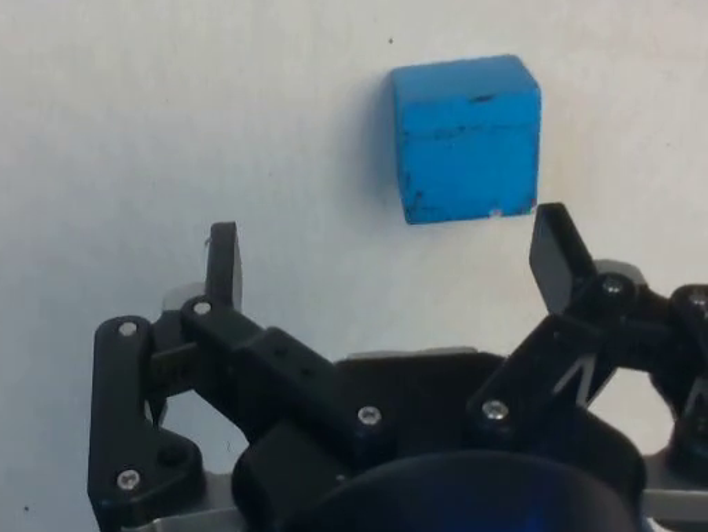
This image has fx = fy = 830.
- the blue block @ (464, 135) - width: 5.1 centimeters
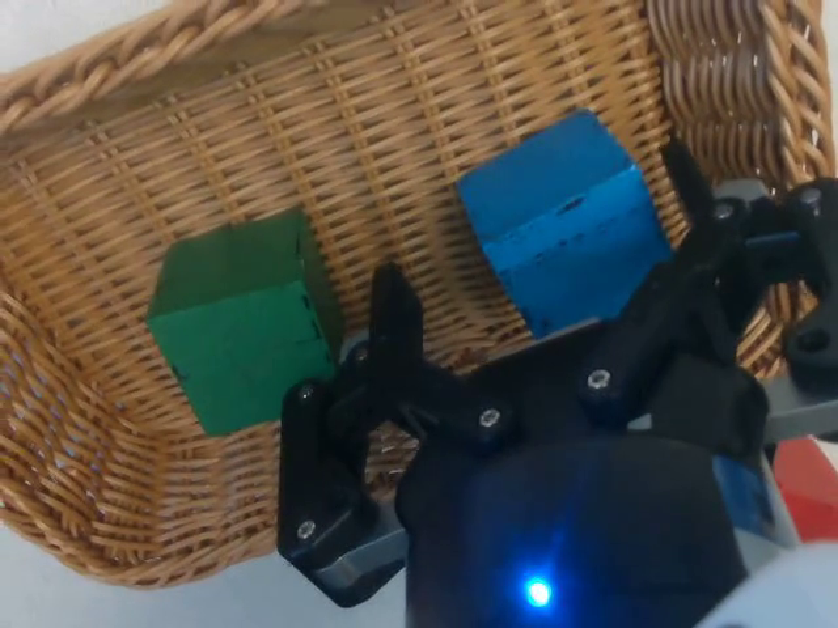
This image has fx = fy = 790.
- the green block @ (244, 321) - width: 6.4 centimeters
